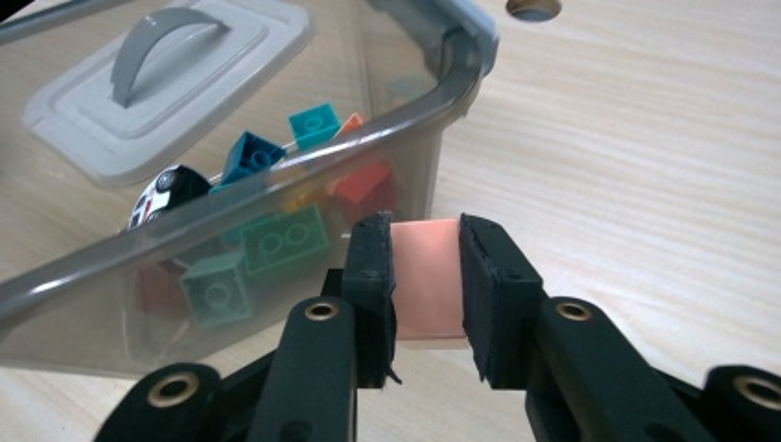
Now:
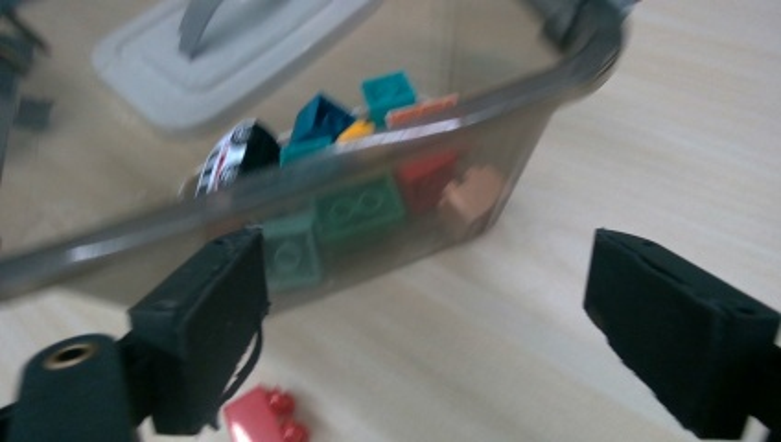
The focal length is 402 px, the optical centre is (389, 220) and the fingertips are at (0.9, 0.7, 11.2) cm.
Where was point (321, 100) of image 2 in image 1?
[248, 136]
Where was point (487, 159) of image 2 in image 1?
[399, 179]
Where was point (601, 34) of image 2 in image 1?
[457, 64]
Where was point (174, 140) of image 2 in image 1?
[109, 188]
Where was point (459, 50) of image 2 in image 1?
[373, 80]
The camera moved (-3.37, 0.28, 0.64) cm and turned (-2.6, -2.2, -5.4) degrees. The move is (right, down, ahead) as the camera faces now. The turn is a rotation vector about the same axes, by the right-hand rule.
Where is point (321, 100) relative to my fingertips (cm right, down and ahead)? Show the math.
Same point in image 1: (248, 136)
Lens distortion: small
Corrected for the turn = (248, 136) rotated by (2.6, 2.2, 5.4) degrees = (273, 106)
Shift in x = 273 − 321 = -48 px
Pixels from centre = 273 − 389 = -116 px
Depth = (focal length × move right − pixels from centre × move ahead) ÷ shift = (402 × (-3.37) − (-116) × 0.64) ÷ (-48) = (-1354.74 − (-74.24)) ÷ (-48) = -1280.5 ÷ (-48) = 26.7 cm
Right of the camera = (x − centre x) × depth ÷ focal length = (321 − 389) × 26.7 ÷ 402 = -4.5 cm
Down from the camera = (y − centre y) × depth ÷ focal length = (100 − 220) × 26.7 ÷ 402 = -8.0 cm
From the fingertips = (right, down, depth) − fingertips = (-4.5, -8.0, 26.7) − (0.9, 0.7, 11.2) = (-5.4, -8.7, 15.5) cm
If I closed now, would that point be between the fingertips? no
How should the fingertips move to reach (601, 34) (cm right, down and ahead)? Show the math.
Same point in image 1: (457, 64)
Lens distortion: small
Corrected for the turn = (457, 64) rotated by (2.6, 2.2, 5.4) degrees = (490, 49)
Shift in x = 490 − 601 = -111 px
Pixels from centre = 490 − 389 = 101 px
Depth = (focal length × move right − pixels from centre × move ahead) ÷ shift = (402 × (-3.37) − 101 × 0.64) ÷ (-111) = (-1354.74 − 64.64) ÷ (-111) = -1419.38 ÷ (-111) = 12.8 cm
Right of the camera ≈ 6.9 cm
Down from the camera ≈ -6.0 cm
From the fingertips = (right, down, depth) − fingertips = (6.9, -6.0, 12.8) − (0.9, 0.7, 11.2) = (6.0, -6.7, 1.6) cm
If I closed now, would that point be between the fingertips? no
